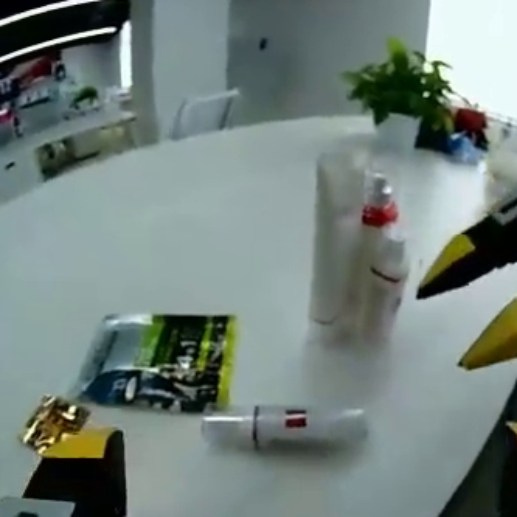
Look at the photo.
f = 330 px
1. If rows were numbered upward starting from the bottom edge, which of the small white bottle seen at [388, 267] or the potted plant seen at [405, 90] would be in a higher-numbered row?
the potted plant
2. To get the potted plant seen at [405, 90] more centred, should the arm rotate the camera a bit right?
yes
